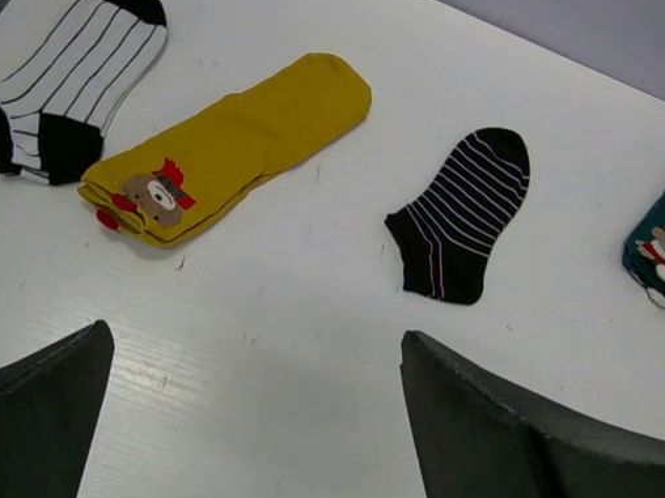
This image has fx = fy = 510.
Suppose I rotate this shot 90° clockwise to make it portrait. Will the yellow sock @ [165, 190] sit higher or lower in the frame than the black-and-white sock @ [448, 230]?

Higher.

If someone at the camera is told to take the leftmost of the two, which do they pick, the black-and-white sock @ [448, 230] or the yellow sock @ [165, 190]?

The yellow sock.

